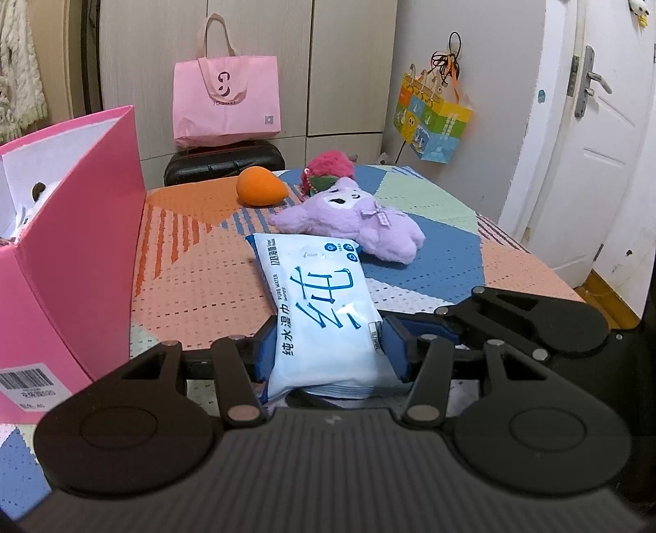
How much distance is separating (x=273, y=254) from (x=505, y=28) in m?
0.862

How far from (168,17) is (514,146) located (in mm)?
1063

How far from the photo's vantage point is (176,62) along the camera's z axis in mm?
719

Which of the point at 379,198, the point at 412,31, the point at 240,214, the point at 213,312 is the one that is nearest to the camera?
the point at 213,312

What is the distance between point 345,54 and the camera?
0.942 m

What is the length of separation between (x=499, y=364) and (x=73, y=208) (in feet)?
0.595

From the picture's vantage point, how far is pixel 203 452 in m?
0.044

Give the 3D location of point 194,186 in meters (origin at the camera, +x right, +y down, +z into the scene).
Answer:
(-0.166, -0.081, 0.343)

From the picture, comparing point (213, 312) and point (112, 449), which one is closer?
point (112, 449)

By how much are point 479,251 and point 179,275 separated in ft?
0.885

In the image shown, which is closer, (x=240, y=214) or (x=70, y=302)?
(x=70, y=302)

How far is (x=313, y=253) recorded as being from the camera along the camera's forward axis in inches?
7.50

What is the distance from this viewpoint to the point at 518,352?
0.085 m

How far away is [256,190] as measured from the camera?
0.961 ft

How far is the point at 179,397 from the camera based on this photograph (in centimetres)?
6.0

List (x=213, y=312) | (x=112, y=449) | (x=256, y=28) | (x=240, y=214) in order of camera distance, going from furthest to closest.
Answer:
1. (x=256, y=28)
2. (x=240, y=214)
3. (x=213, y=312)
4. (x=112, y=449)

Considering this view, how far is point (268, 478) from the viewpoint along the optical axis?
39mm

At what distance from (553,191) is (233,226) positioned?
893 millimetres

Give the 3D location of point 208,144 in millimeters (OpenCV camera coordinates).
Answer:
(-358, -318, 809)

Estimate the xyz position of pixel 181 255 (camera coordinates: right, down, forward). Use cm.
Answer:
(-12.5, 0.2, 23.5)

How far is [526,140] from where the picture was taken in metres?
0.622

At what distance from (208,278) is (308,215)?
0.094m

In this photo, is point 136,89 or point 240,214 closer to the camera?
point 240,214
